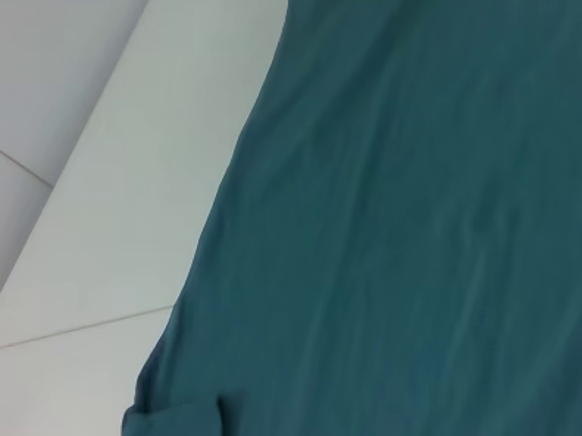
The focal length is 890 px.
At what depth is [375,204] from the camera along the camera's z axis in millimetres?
562

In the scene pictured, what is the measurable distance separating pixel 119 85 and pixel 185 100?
0.205 meters

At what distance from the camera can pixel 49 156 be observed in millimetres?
1052

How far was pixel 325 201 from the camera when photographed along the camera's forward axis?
0.604 metres

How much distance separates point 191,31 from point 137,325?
0.416 metres

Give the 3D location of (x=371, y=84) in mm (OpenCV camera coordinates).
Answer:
(59, -98, 646)

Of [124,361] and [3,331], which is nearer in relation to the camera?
[124,361]

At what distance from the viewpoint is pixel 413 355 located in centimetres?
46.4

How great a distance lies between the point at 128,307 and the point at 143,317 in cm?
3.4

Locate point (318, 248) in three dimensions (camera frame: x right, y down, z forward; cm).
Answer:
(1.8, 2.0, 57.8)

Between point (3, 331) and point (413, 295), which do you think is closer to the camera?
point (413, 295)

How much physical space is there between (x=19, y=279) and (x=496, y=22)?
1.887 ft

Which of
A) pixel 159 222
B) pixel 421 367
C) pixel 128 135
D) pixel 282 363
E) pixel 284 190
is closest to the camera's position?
pixel 421 367

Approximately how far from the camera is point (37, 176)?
104.1 cm

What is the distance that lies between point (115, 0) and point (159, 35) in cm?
11.4

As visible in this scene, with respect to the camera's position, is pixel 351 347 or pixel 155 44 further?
pixel 155 44

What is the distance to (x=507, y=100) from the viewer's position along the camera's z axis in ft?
1.734

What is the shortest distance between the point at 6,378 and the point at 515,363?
54.1 centimetres

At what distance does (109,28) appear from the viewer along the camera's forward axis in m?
1.128

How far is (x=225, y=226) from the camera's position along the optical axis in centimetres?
67.3

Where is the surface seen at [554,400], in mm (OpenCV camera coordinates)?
(114, 79, 390)

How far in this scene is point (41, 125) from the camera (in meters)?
1.045

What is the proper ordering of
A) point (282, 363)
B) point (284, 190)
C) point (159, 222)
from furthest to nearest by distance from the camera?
1. point (159, 222)
2. point (284, 190)
3. point (282, 363)
